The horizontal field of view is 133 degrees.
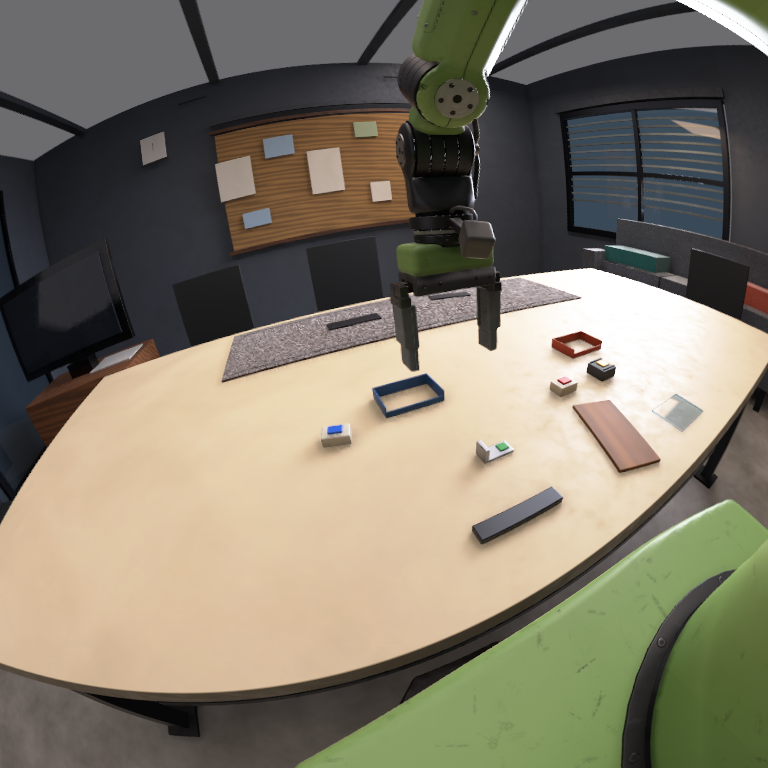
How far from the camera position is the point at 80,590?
27.5 centimetres

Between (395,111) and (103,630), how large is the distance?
13.687 feet

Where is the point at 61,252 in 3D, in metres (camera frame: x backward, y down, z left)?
(-2.205, -1.462, 3.586)

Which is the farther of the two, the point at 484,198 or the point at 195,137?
the point at 484,198

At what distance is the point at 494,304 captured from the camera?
0.357 metres

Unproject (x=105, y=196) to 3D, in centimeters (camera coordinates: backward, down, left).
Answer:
(-219.2, -197.2, 292.9)

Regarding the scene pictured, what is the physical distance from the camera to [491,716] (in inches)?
2.91

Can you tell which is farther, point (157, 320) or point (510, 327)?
point (157, 320)

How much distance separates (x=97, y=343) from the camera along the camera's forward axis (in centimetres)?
150.4

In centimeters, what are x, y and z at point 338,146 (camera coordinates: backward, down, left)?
(-278.6, -245.4, 47.0)

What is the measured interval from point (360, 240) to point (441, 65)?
6.490 feet

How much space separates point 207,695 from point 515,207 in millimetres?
4878

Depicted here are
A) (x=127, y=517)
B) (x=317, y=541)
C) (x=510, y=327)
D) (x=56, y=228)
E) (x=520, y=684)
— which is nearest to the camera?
(x=520, y=684)

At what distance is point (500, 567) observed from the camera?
31.7cm

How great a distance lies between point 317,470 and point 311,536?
0.416 feet

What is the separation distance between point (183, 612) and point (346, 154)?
3.704 m

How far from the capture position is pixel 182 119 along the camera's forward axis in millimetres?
2151

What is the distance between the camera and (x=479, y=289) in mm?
369

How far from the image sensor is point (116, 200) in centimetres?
227.0

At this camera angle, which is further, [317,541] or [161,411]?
[161,411]

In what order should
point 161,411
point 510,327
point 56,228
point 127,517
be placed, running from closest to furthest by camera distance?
1. point 127,517
2. point 161,411
3. point 510,327
4. point 56,228

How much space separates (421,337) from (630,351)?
59.0 centimetres

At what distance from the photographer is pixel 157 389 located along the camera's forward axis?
85.4 centimetres
